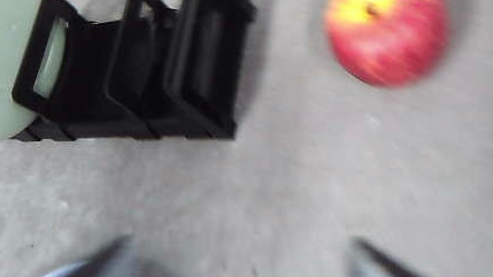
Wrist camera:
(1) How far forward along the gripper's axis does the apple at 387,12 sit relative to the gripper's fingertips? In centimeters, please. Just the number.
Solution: 19.4
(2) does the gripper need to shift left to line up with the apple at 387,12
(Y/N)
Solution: N
